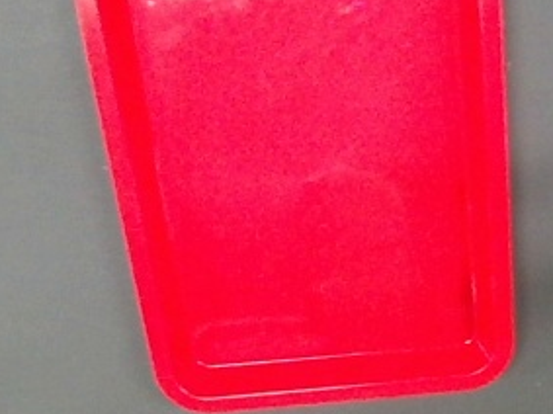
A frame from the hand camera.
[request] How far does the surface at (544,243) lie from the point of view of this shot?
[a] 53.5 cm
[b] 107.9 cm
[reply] [a] 53.5 cm
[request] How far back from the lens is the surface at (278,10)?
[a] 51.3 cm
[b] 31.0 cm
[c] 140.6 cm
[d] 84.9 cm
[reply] [a] 51.3 cm
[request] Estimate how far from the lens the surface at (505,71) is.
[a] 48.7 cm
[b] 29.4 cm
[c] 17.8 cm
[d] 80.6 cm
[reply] [a] 48.7 cm
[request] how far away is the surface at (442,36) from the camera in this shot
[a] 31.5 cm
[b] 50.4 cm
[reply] [b] 50.4 cm
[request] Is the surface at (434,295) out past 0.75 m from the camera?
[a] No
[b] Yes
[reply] [a] No
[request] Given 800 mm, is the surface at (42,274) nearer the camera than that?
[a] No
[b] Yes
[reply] [b] Yes
